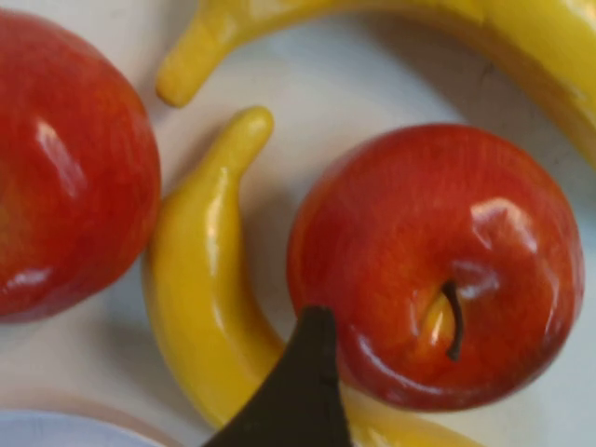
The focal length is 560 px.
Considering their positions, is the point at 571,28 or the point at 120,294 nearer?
the point at 571,28

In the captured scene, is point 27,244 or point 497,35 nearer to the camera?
point 27,244

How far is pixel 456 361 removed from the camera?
13.8 centimetres

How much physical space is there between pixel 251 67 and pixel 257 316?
0.081 meters

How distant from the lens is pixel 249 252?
0.200 meters

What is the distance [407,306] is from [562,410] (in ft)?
0.406

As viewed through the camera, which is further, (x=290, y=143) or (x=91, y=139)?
(x=290, y=143)

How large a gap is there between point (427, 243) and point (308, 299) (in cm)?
3.4

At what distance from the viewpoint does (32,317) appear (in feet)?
0.469

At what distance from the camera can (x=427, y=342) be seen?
136 mm

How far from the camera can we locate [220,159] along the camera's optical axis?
6.88 inches

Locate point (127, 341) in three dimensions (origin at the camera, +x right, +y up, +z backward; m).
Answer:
(-0.062, -0.041, -0.209)

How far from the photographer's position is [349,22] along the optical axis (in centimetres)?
18.1

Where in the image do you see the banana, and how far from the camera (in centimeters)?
(209, 280), 17.2 centimeters

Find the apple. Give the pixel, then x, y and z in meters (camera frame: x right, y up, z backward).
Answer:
(439,264), at (0.034, -0.008, -0.132)

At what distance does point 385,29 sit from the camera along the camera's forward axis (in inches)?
7.14

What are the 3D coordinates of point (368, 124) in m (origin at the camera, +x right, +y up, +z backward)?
(0.025, 0.036, -0.189)

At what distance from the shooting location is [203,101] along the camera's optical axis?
187 millimetres

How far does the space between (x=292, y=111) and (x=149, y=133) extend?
5.3 centimetres
